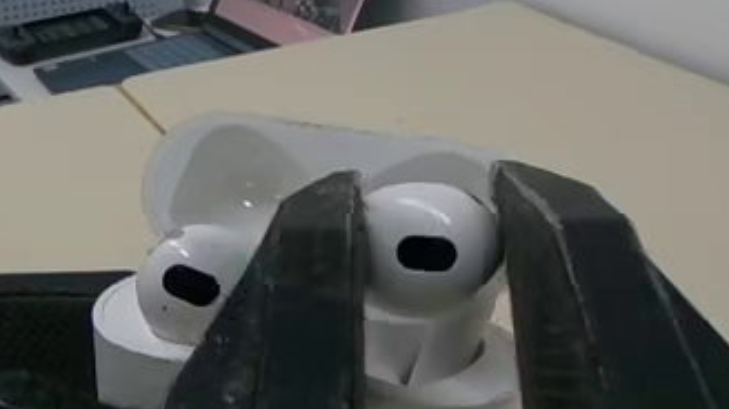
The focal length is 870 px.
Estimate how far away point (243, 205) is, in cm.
11.6
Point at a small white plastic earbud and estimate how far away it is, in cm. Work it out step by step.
Pixel: (192, 272)
Edges: (152, 329), (220, 228)
Size in pixels = sqrt((220 - 152)^2 + (329 - 228)^2) = 122 px
True size: about 1.5 cm
Depth = focal length * true size / size in pixels = 870 * 1.5 / 122 = 10.7 cm
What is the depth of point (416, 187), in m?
0.10
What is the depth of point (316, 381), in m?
0.06
